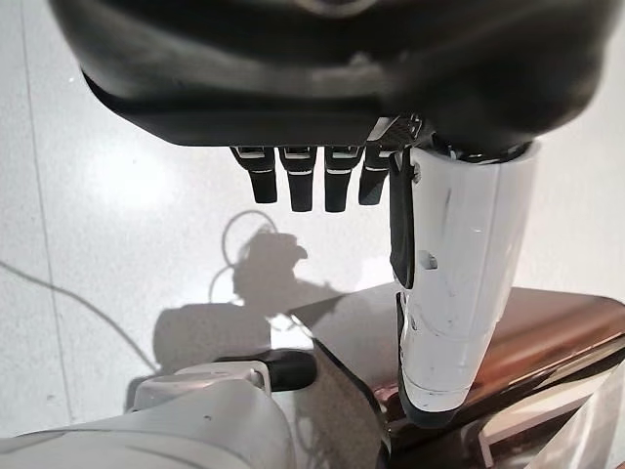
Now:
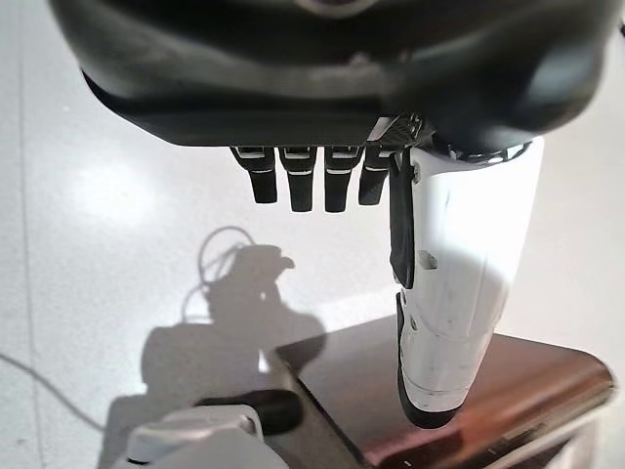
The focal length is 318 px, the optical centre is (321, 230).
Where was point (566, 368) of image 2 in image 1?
[589, 311]
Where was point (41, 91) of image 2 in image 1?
[46, 61]
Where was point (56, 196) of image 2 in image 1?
[68, 166]
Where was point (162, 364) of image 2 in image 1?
[179, 326]
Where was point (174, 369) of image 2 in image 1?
[191, 331]
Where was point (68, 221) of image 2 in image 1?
[81, 189]
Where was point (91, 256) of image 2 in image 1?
[105, 223]
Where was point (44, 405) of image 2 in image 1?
[70, 364]
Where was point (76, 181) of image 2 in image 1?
[86, 150]
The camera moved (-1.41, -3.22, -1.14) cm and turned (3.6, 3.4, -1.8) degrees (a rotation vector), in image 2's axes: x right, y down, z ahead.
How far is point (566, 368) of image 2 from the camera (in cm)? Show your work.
Match in image 1: (589, 311)
Lens distortion: small
Without the rotation = (589, 311) rotated by (-3.6, -3.4, 1.8) degrees = (560, 336)
Parallax in y = 336 - 368 = -32 px
Pixels from centre = 336 - 230 = 106 px
Depth = (focal length * move down - pixels from centre * move ahead) / parallax = (318 * (-3.22) - 106 * (-1.14)) / (-32) = (-1023.96 - (-120.84)) / (-32) = -903.12 / (-32) = 28.2 cm
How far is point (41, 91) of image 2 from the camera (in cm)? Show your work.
Match in image 1: (46, 61)
Lens distortion: small
Without the rotation = (46, 61) rotated by (-3.6, -3.4, 1.8) degrees = (26, 69)
Parallax in y = 69 - 91 = -22 px
Pixels from centre = 69 - 230 = -161 px
Depth = (focal length * move down - pixels from centre * move ahead) / parallax = (318 * (-3.22) - (-161) * (-1.14)) / (-22) = (-1023.96 - 183.54) / (-22) = -1207.5 / (-22) = 54.9 cm
